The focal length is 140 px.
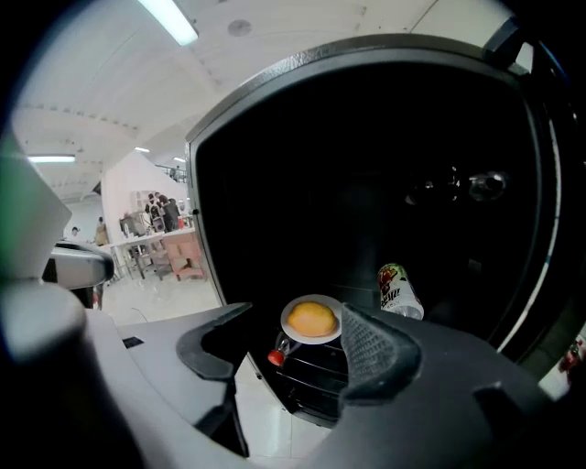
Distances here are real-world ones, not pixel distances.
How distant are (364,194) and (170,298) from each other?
100.19 inches

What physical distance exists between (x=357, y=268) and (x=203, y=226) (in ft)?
1.438

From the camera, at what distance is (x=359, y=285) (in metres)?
0.431

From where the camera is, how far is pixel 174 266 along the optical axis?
1874 mm

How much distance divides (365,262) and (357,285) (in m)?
0.088

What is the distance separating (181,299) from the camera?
156.1 centimetres

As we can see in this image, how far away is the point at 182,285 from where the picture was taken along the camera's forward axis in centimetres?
187.0

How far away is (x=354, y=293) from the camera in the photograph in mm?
426

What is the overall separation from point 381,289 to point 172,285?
2.833 metres

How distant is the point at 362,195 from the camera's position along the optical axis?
0.359 m

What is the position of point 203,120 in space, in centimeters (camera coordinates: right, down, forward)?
(-11.3, -14.7, 12.5)

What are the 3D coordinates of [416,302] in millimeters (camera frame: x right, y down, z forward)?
(238, 128, 202)

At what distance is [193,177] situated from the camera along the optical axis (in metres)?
0.156

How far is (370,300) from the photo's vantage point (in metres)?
0.391

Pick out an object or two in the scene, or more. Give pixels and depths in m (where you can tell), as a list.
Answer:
- printed can (396, 289): 0.259 m
- round orange-yellow food (311, 319)
